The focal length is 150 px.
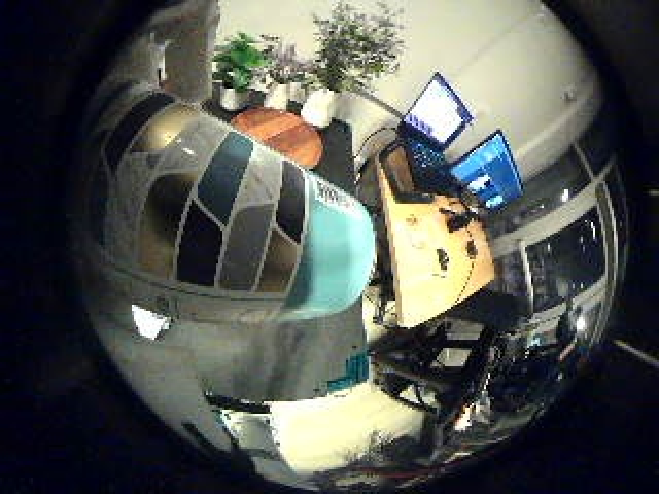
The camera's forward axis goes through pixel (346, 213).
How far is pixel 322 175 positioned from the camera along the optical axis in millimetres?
442

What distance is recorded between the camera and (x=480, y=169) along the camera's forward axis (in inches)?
29.28

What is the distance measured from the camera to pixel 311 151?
40.9cm

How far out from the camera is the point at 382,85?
52.3 cm

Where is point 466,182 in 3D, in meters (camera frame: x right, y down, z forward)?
(0.735, -0.163, 0.824)

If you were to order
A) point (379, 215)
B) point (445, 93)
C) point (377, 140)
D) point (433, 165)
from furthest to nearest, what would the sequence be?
1. point (379, 215)
2. point (377, 140)
3. point (433, 165)
4. point (445, 93)

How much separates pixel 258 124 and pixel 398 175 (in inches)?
22.41

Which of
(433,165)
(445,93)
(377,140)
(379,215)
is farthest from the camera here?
(379,215)

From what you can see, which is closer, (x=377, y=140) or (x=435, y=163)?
(x=435, y=163)

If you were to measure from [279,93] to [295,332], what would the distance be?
598mm

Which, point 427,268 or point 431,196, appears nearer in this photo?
point 427,268

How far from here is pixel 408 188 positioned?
0.67 m

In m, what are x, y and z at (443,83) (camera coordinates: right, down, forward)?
(0.318, -0.422, 0.375)

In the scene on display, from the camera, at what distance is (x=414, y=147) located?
0.52m

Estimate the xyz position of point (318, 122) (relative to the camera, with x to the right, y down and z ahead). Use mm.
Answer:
(-101, -277, 458)

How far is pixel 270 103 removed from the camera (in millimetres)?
387

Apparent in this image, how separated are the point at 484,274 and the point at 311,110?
54.38 inches

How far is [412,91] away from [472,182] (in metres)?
0.68

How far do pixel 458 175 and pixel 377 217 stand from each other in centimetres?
64.9

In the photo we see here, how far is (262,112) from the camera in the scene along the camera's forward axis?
374 mm

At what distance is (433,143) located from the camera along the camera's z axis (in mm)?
624

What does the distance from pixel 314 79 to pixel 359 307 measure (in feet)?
1.92

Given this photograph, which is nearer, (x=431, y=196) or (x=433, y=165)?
(x=433, y=165)
